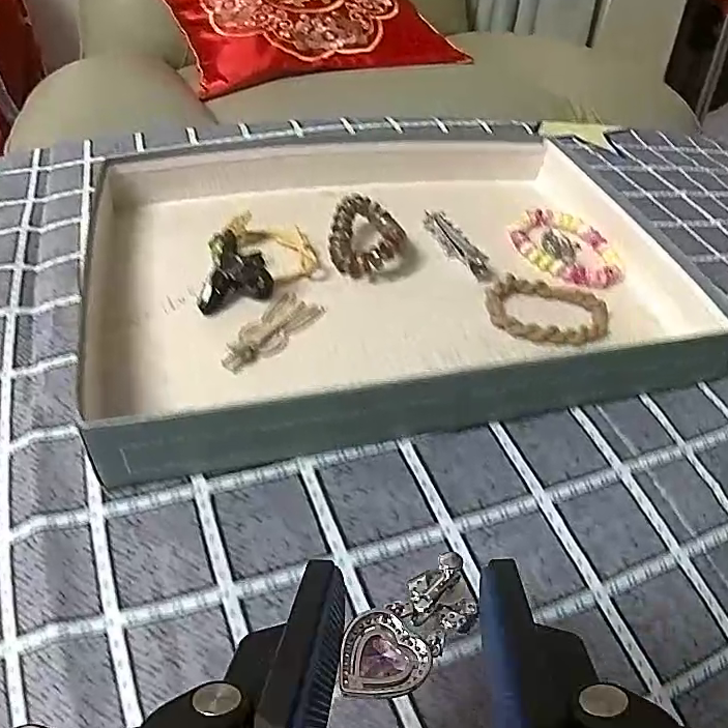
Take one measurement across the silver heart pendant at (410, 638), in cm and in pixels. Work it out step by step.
Real size ≈ 1.7 cm
Endpoints: (386, 605), (432, 668)
Size in pixels = √((432 − 386)² + (668 − 605)²) = 78 px
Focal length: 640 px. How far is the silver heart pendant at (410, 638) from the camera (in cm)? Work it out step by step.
Depth = focal length × real size ÷ size in pixels = 640 × 1.7 ÷ 78 = 13.9 cm
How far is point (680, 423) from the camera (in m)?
0.273
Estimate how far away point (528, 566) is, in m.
0.213
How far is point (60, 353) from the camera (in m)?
0.252
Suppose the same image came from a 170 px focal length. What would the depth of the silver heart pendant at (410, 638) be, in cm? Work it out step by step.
Depth = focal length × real size ÷ size in pixels = 170 × 1.7 ÷ 78 = 3.7 cm
